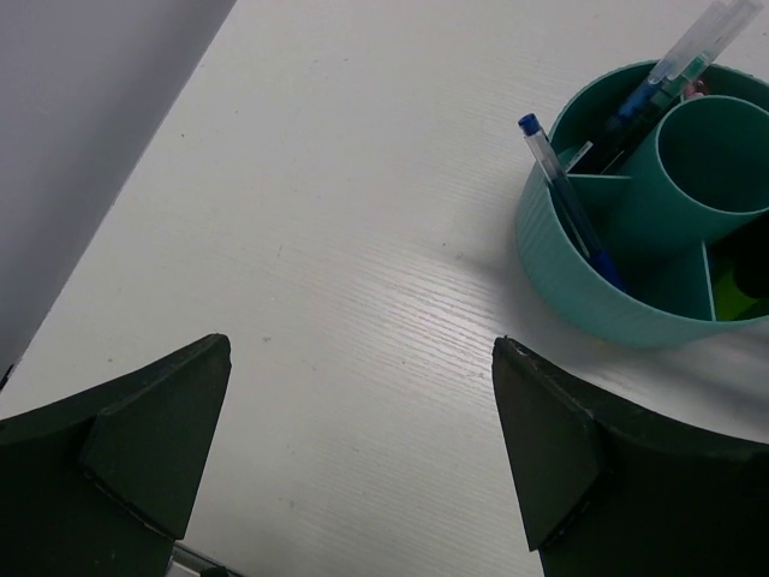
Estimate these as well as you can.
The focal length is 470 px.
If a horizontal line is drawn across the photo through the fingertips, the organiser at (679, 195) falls above it.
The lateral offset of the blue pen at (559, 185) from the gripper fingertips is 9.5 cm right.
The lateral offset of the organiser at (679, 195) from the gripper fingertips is 13.9 cm right.
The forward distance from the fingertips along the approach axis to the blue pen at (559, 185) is 10.6 cm.
